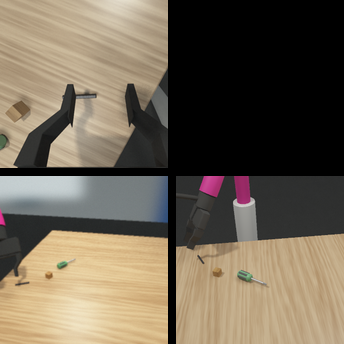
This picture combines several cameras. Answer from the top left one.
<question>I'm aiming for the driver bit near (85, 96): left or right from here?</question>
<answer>left</answer>
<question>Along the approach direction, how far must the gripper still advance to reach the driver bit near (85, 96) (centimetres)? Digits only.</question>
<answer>2.2</answer>
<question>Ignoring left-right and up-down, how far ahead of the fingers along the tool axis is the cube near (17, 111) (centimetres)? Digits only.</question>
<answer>1.2</answer>
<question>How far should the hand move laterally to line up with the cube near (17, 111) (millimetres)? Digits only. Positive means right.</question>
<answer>-112</answer>
